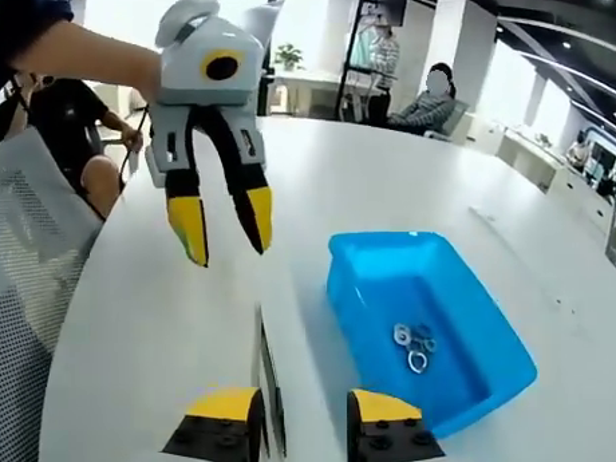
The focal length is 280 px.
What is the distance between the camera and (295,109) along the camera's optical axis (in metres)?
3.040

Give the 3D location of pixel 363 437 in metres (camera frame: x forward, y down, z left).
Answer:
(0.067, 0.061, -0.017)

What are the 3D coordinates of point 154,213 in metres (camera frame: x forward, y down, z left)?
(0.311, -0.026, 0.187)

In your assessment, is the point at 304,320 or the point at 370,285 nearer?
the point at 304,320

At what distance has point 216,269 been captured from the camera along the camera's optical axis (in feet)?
0.824

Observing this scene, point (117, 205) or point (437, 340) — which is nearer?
point (437, 340)

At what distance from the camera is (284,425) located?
0.147m

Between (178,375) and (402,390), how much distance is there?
146 mm

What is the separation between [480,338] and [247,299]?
20.3cm

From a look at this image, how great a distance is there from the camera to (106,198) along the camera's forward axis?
682 millimetres

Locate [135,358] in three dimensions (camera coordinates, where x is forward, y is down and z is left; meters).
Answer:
(0.164, 0.089, 0.127)

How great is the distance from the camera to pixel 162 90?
0.165 metres

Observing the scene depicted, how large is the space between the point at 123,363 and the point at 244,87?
22.4 centimetres

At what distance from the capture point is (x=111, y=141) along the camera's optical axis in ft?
2.968

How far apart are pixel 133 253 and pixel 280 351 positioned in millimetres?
183

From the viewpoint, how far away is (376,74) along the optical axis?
1749 millimetres

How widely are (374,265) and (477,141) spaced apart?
341.3 centimetres

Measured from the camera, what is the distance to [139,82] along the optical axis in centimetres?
20.0

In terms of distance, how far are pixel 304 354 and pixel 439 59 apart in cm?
453.2

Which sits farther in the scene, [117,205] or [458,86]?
[458,86]

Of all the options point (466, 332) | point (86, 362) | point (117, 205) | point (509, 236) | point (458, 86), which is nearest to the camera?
point (86, 362)

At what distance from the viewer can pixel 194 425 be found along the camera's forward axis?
6.9cm

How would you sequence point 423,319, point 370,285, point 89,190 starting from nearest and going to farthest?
point 423,319 < point 370,285 < point 89,190
